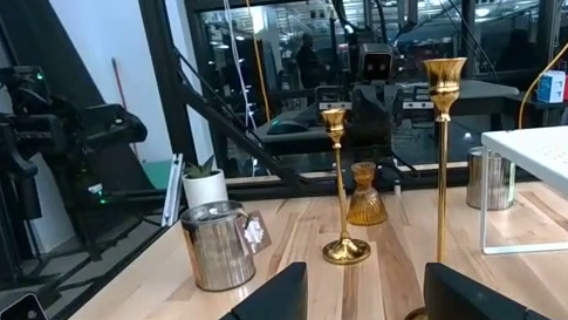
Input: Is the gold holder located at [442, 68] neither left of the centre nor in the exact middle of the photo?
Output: yes
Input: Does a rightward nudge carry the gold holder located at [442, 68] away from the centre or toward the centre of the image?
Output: away from the centre
